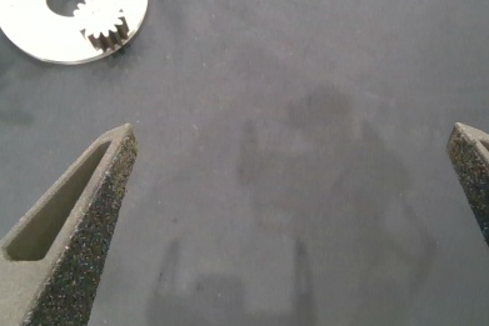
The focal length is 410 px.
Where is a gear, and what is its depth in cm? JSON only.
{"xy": [105, 28], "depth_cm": 34.7}
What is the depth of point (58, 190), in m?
0.095
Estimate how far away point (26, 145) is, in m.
0.346
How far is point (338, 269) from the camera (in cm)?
33.9
